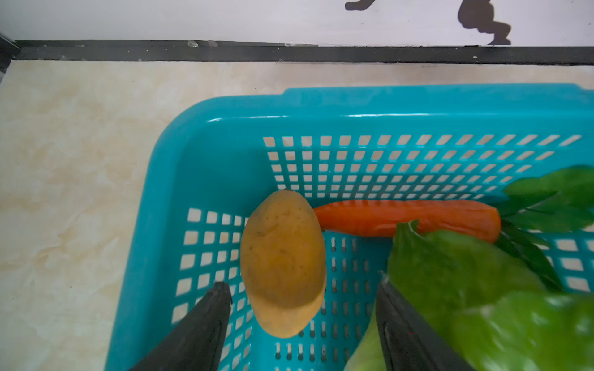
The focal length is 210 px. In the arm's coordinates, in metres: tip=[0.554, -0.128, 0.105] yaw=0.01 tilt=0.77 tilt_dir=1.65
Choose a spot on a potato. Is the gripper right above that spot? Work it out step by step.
Potato: pixel (283, 249)
Where the gripper would land: (301, 285)
Offset right in the image ≈ -0.011 m
Offset up in the image ≈ 0.018 m
Image right, in the arm's axes = (cos(yaw), sin(yaw)) = (cos(0.01), sin(0.01)) = (1.000, 0.010)
Image up, in the arm's axes = (-sin(yaw), cos(yaw)) = (-0.010, 1.000)
Move = offset right × image right + offset up × image up = -0.011 × (1.000, 0.010) + 0.018 × (-0.010, 1.000) = (-0.011, 0.018) m
Goal = tip + move = (0.554, -0.128) + (-0.011, 0.018) = (0.543, -0.110) m
Distance to move = √((-0.011)² + 0.018²) = 0.021 m
Lined up (within 0.02 m)? 0.021 ≥ 0.02, so no
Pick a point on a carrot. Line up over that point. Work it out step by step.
Carrot: pixel (366, 218)
Where the gripper would land: (301, 285)
Offset right in the image ≈ 0.049 m
Offset up in the image ≈ 0.040 m
Image right, in the arm's axes = (cos(yaw), sin(yaw)) = (cos(0.01), sin(0.01)) = (1.000, 0.010)
Image up, in the arm's axes = (-sin(yaw), cos(yaw)) = (-0.010, 1.000)
Move = offset right × image right + offset up × image up = 0.049 × (1.000, 0.010) + 0.040 × (-0.010, 1.000) = (0.049, 0.040) m
Goal = tip + move = (0.554, -0.128) + (0.049, 0.040) = (0.603, -0.088) m
Distance to move = √(0.049² + 0.040²) = 0.063 m
Already lined up (within 0.02 m)? 0.063 ≥ 0.02, so no
